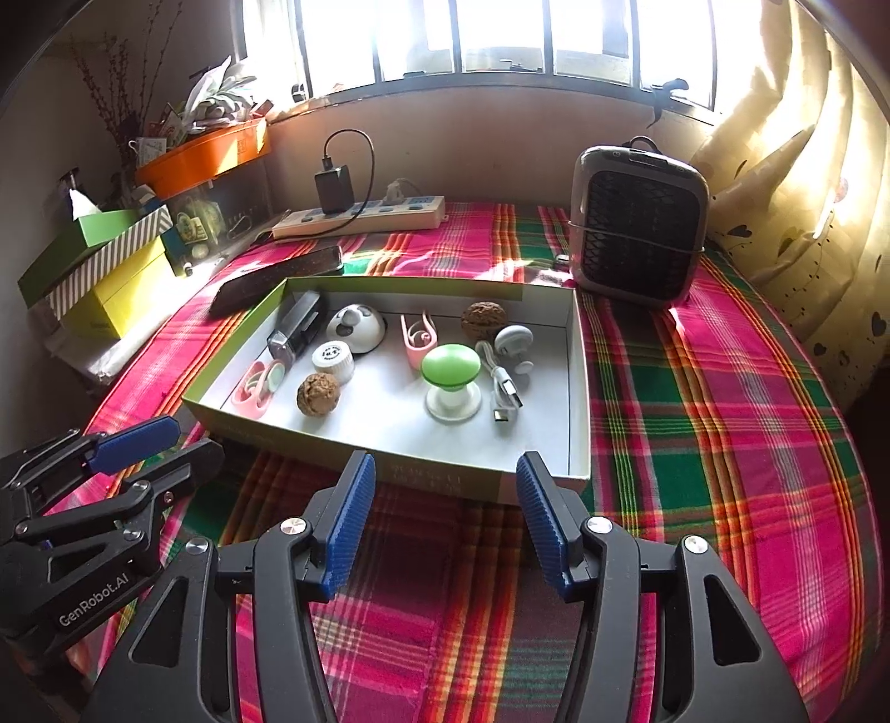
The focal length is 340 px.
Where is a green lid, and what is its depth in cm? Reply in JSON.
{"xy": [449, 367], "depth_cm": 18.1}
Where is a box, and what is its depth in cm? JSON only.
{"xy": [489, 452], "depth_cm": 17.8}
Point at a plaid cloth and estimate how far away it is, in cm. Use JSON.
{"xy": [721, 437], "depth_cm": 16.3}
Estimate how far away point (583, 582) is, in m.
0.061
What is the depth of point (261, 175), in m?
0.507
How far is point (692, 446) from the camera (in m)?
0.163
